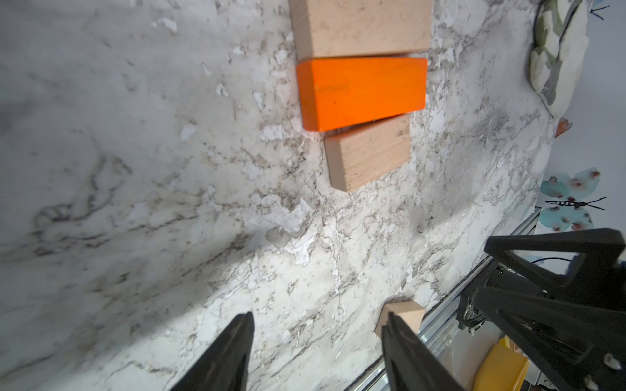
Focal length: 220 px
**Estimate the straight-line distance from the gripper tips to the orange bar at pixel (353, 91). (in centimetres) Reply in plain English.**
Measured from the fingertips, the orange bar at pixel (353, 91) is 10.4 cm away.

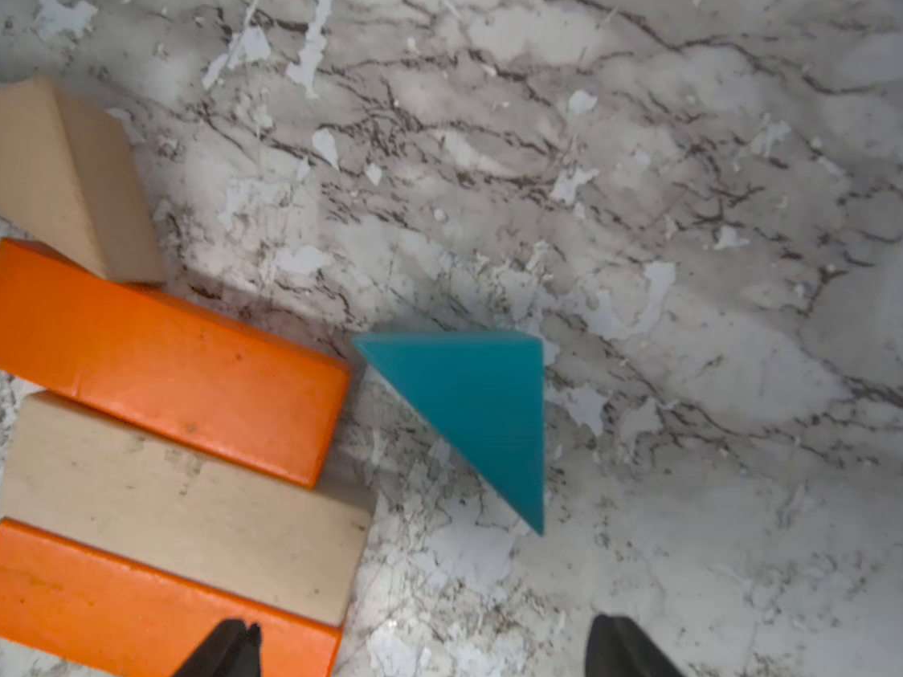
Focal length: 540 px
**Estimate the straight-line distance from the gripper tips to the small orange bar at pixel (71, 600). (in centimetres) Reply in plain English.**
Measured from the fingertips, the small orange bar at pixel (71, 600) is 9.3 cm away.

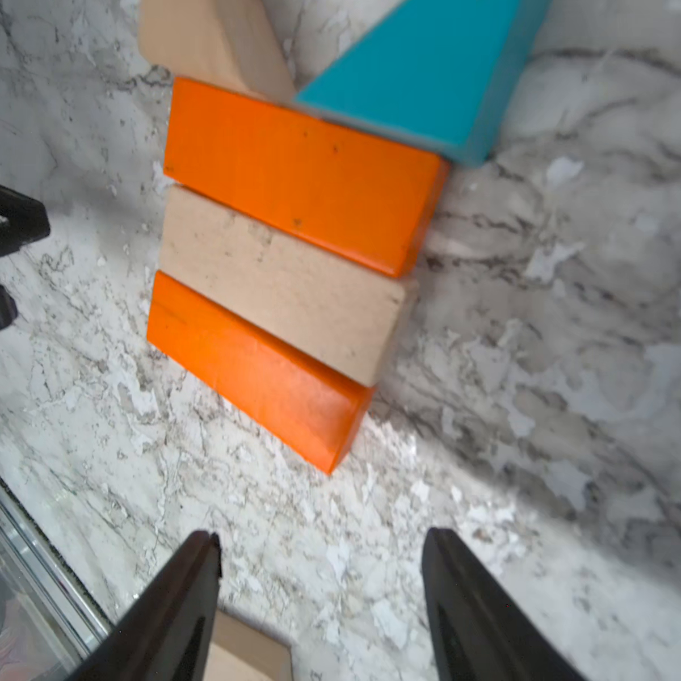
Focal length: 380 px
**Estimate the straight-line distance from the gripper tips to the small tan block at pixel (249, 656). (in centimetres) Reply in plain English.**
Measured from the fingertips, the small tan block at pixel (249, 656) is 10.8 cm away.

